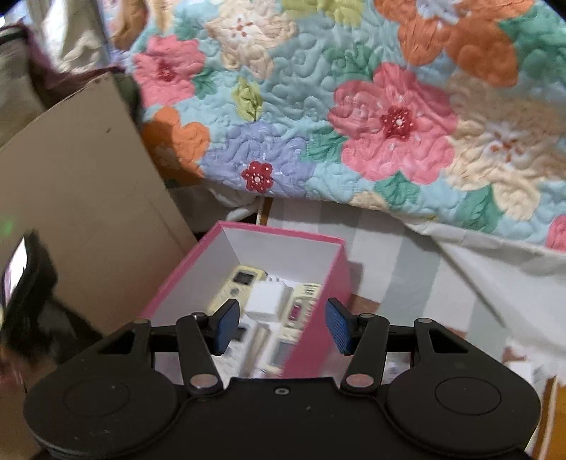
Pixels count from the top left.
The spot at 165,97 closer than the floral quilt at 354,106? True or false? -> false
